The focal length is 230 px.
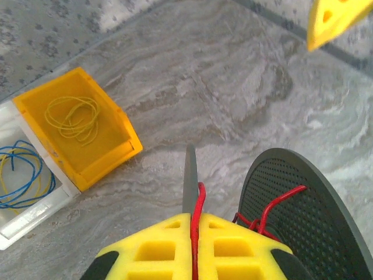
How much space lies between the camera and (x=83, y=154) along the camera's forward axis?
1.340 feet

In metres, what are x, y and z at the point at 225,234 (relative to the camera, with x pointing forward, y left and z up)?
(0.072, -0.011, -0.030)

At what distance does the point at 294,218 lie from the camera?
128mm

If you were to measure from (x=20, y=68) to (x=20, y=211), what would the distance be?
294mm

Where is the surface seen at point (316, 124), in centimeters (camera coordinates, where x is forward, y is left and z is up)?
(49.0, -27.4, 3.5)

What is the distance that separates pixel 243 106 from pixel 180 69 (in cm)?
16.9

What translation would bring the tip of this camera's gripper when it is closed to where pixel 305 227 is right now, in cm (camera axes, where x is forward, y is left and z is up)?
(2.4, -5.9, -1.0)

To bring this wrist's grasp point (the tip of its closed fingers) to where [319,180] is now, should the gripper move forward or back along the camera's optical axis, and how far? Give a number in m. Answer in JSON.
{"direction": "forward", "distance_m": 0.019}

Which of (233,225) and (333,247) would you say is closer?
(233,225)

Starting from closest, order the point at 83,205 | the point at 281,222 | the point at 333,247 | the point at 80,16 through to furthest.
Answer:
the point at 333,247 < the point at 281,222 < the point at 83,205 < the point at 80,16

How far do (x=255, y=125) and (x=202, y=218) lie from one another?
41.6 cm

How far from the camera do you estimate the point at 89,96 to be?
0.428 m

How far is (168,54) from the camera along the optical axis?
0.549 meters

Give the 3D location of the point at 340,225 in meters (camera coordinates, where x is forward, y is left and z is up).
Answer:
(0.096, -0.064, -0.036)

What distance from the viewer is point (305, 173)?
0.124m

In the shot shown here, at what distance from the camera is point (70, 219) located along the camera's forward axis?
360 mm

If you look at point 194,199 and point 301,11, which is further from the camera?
point 301,11

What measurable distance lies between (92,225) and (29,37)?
1.245 feet

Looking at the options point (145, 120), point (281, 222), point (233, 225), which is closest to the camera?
point (233, 225)

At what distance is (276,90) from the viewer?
0.524 meters

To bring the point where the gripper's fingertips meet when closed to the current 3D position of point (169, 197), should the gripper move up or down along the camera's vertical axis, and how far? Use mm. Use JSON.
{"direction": "down", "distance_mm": 62}

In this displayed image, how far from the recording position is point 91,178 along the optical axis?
356 mm

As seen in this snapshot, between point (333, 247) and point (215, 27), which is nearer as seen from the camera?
point (333, 247)

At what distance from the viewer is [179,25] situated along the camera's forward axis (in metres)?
0.601

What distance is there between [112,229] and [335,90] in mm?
571

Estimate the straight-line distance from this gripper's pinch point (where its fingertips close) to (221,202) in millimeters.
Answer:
314

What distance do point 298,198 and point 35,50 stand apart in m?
0.548
